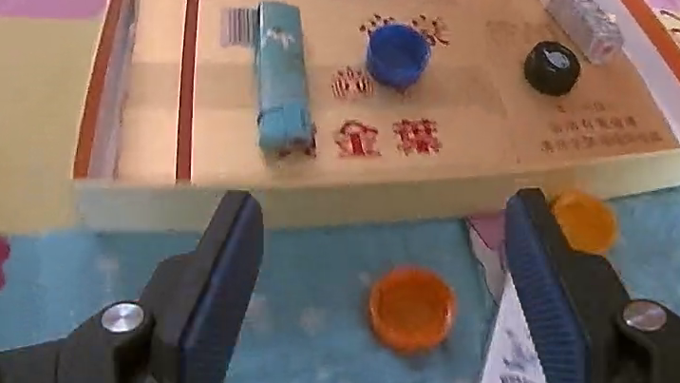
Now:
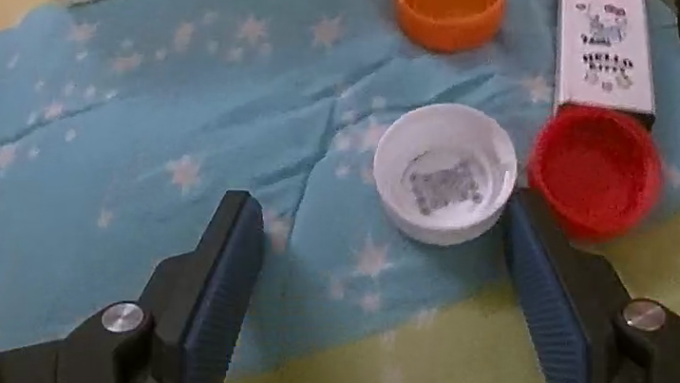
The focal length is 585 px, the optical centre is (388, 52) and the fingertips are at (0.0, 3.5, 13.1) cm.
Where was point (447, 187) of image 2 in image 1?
out of view
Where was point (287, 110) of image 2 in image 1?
[275, 381]
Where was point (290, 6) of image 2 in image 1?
[284, 287]
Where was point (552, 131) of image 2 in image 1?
out of view
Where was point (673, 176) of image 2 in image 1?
out of view
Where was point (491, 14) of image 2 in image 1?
[440, 331]
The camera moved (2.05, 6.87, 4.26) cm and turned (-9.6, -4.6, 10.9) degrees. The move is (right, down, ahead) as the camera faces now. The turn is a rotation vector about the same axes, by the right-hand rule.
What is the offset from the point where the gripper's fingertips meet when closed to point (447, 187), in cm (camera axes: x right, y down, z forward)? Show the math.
In image 1: out of view, so can't triangulate
Depth by eye ~ 12.2 cm
Right of the camera = (x - centre x) * depth / focal length = (447 - 388) * 12.2 / 585 = 1.2 cm
Down from the camera = (y - centre y) * depth / focal length = (187 - 52) * 12.2 / 585 = 2.8 cm
Offset = (right, down, depth) - fingertips = (1.2, 2.8, 12.2) - (0.0, 3.5, 13.1) = (1.2, -0.7, -0.9) cm
Between the fingers? yes
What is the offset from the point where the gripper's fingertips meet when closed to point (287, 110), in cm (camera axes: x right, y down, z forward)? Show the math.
In image 1: (275, 381)
Lens distortion: too large to triangulate
Depth by eye ~ 14.4 cm
Right of the camera = (x - centre x) * depth / focal length = (287 - 388) * 14.4 / 585 = -2.5 cm
Down from the camera = (y - centre y) * depth / focal length = (110 - 52) * 14.4 / 585 = 1.4 cm
Offset = (right, down, depth) - fingertips = (-2.5, 1.4, 14.4) - (0.0, 3.5, 13.1) = (-2.5, -2.1, 1.3) cm
Between the fingers? no
